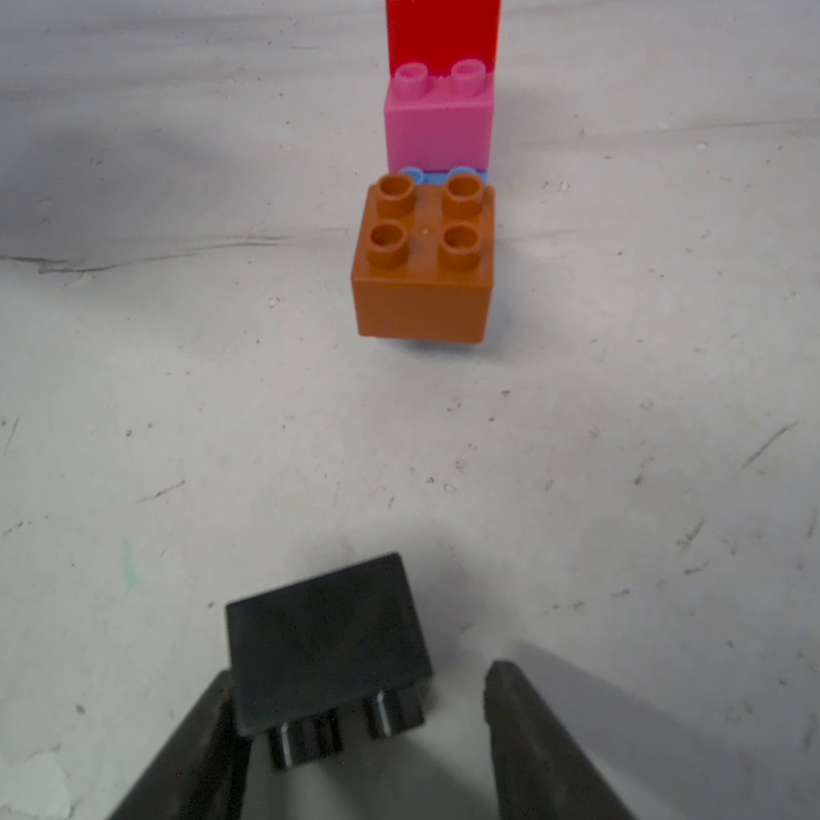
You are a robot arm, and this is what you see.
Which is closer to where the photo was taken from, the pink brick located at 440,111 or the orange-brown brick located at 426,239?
The orange-brown brick.
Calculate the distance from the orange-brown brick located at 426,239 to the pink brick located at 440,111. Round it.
5 centimeters.
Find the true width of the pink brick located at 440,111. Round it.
3 centimeters.
